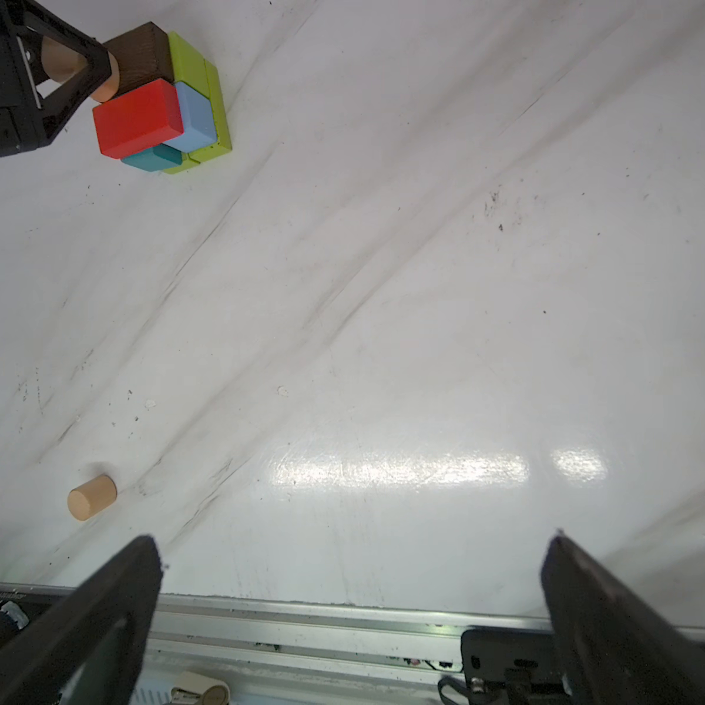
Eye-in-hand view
> How far above or below the gripper's pointing line does the dark-brown block sit in the in-hand camera (cm)? No need to be exact. Positive means down.
-13
> Is the tan cylinder at (x=94, y=495) at a distance of less than 50 cm from the tips of the gripper fingers? Reply YES or NO.
YES.
> With respect to the gripper, is the light-blue cube at (x=200, y=133) located on the left or on the right?
left
> How far across, left or right, is the dark-brown block from the jaws (cm)? No need to be exact. Positive means right.
-13
> From the tips of the fingers, how far forward along the approach axis is the light-blue cube at (x=200, y=133) (cm)? No need to be exact.
25
> How far forward is the dark-brown block, measured from the fingertips along where the gripper points (cm)? No need to be exact.
25
